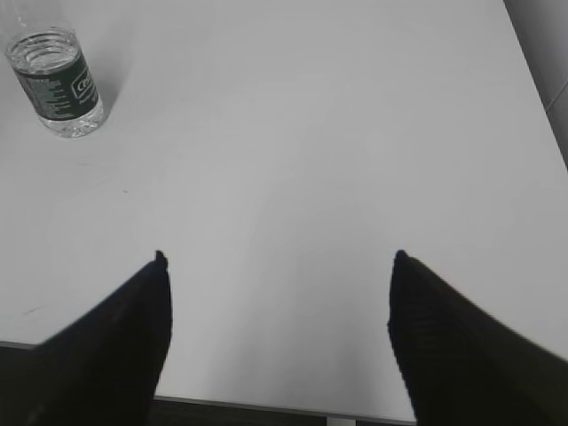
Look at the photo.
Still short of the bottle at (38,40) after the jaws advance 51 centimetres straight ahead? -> no
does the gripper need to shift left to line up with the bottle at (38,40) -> yes
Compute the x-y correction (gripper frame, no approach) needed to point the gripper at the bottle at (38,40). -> left 18.8 centimetres, then up 4.2 centimetres
